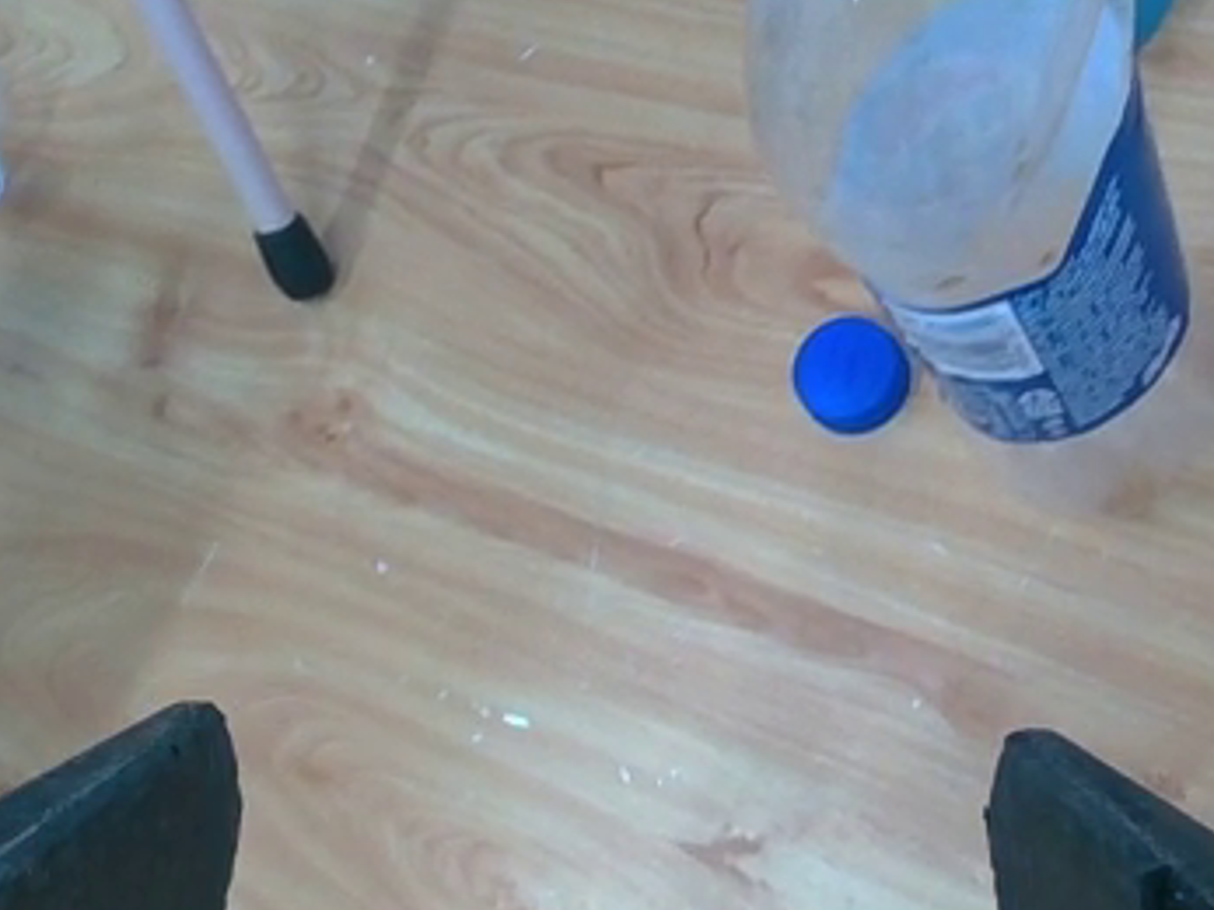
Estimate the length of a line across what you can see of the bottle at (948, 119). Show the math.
Real size: about 5.9 cm
Edge pixels: (764, 159), (1133, 80)
Apparent size = sqrt((1133 - 764)^2 + (159 - 80)^2) = 377 px
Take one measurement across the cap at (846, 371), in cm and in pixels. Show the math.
Real size: about 3.2 cm
Edge pixels: (809, 334), (891, 415)
Apparent size = sqrt((891 - 809)^2 + (415 - 334)^2) = 115 px
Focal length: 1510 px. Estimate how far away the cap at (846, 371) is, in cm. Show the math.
Depth = focal length * real size / apparent size = 1510 * 3.2 / 115 = 42.0 cm
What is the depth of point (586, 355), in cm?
44.8
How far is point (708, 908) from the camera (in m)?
0.389
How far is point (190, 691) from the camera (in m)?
0.479
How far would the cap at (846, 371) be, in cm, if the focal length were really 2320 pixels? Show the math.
Depth = focal length * real size / apparent size = 2320 * 3.2 / 115 = 64.6 cm
